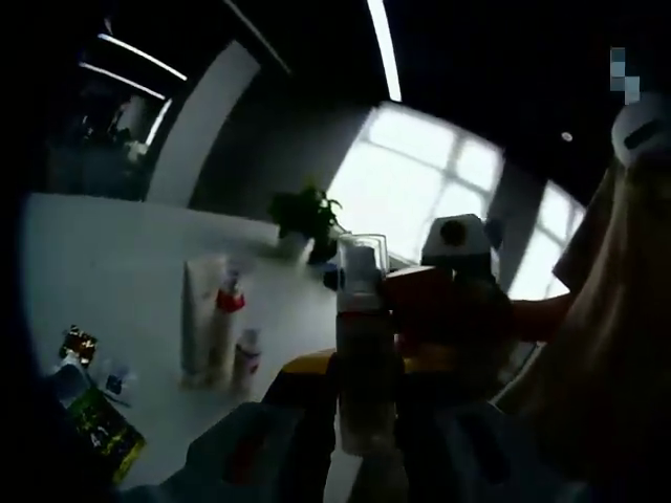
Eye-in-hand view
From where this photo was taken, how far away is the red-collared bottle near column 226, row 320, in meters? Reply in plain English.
Looking through the camera, the red-collared bottle near column 226, row 320 is about 0.229 meters away.
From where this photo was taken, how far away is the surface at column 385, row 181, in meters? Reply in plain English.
Looking through the camera, the surface at column 385, row 181 is about 2.343 meters away.
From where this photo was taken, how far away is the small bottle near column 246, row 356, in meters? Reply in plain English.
Looking through the camera, the small bottle near column 246, row 356 is about 0.223 meters away.
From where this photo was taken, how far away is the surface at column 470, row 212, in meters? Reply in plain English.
Looking through the camera, the surface at column 470, row 212 is about 2.154 meters away.
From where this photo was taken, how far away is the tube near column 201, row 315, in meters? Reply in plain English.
Looking through the camera, the tube near column 201, row 315 is about 0.188 meters away.
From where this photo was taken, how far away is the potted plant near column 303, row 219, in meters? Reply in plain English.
Looking through the camera, the potted plant near column 303, row 219 is about 0.975 meters away.
